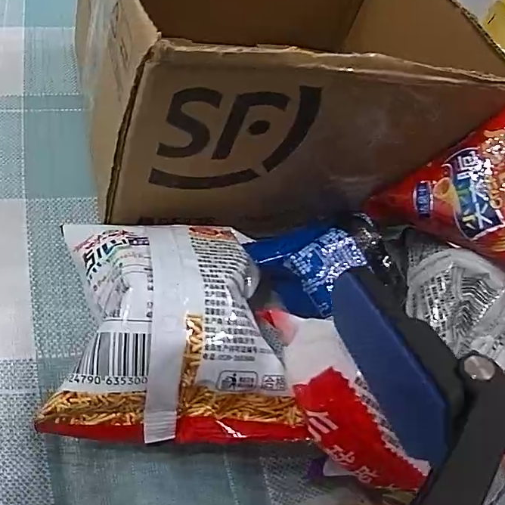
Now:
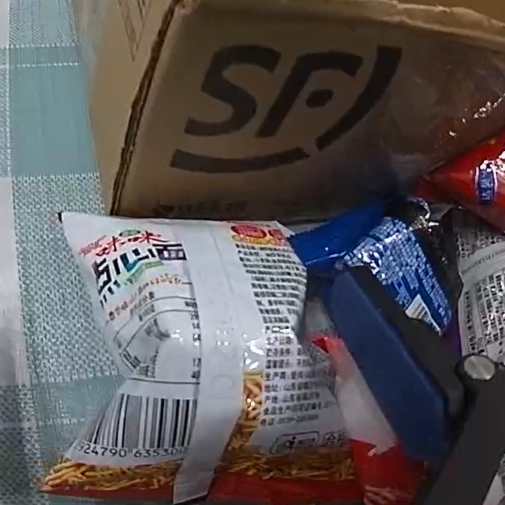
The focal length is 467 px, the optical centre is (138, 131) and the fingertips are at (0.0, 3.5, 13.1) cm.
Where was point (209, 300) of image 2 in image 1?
[163, 269]
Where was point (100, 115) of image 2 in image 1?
[98, 150]
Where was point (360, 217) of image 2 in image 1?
[311, 229]
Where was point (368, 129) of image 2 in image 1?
[307, 154]
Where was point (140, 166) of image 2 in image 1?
[126, 183]
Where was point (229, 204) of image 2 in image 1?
[199, 218]
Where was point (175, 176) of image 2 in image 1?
[154, 192]
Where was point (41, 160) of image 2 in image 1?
[50, 186]
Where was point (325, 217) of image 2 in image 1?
[283, 230]
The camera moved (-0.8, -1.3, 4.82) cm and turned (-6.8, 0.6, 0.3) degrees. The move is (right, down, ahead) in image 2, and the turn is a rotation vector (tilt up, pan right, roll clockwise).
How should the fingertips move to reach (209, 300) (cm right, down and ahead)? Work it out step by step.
Match in image 1: (163, 269)
Lens distortion: small
Corrected for the turn = (163, 269) rotated by (6.8, -0.6, -0.3) degrees = (158, 210)
Disparity in y = 210 - 300 = -90 px
Pixels from centre = 210 - 131 = 79 px
Depth = (focal length × move down - pixels from centre × move ahead) / disparity = (467 × (-1.3) - 79 × 4.82) / (-90) = (-607.1 - 380.78) / (-90) = -987.88 / (-90) = 11.0 cm
Right of the camera ≈ 1.8 cm
Down from the camera ≈ 4.2 cm
From the fingertips = (right, down, depth) - fingertips = (1.8, 4.2, 11.0) - (0.0, 3.5, 13.1) = (1.8, 0.7, -2.1) cm
Between the fingers? yes
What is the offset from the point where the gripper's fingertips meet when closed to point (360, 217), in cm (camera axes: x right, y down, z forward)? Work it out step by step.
Match in image 1: (311, 229)
Lens distortion: too large to triangulate
Estimated depth ≈ 17.8 cm
Right of the camera ≈ 9.3 cm
Down from the camera ≈ 3.6 cm
From the fingertips = (right, down, depth) - fingertips = (9.3, 3.6, 17.8) - (0.0, 3.5, 13.1) = (9.3, 0.1, 4.7) cm
Between the fingers? no
